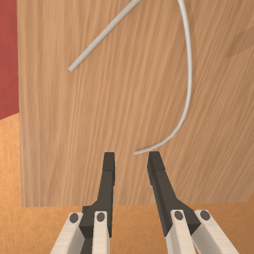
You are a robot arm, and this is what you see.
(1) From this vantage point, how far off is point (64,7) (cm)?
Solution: 15.8 cm.
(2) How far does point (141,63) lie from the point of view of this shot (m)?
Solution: 0.203 m.
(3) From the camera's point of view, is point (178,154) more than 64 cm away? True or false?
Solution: False.
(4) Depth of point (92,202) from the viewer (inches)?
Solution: 10.6 in.
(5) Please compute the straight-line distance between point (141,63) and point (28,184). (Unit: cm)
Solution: 28.7 cm.
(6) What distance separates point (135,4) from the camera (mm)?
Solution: 172 mm.
